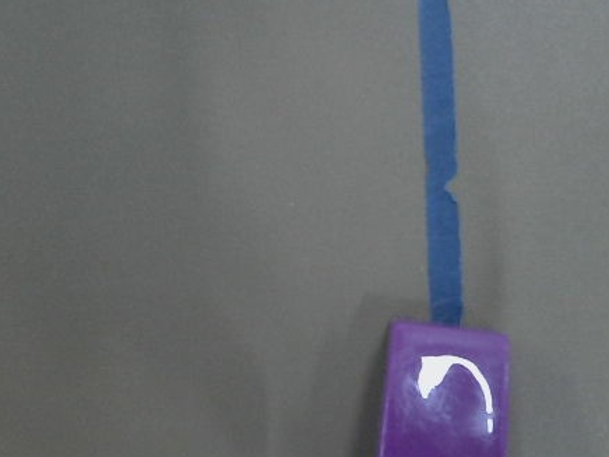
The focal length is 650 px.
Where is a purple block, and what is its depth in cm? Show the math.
Position in the image: (443, 440)
Endpoints: (380, 436), (504, 443)
Span in pixels = √((504 - 380)² + (443 - 436)²) = 124 px
True span ≈ 3.0 cm
Depth = focal length × true span / span in pixels = 650 × 3.0 / 124 = 15.7 cm
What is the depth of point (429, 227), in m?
0.192
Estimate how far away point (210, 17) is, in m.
0.195
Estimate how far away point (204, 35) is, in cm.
19.5
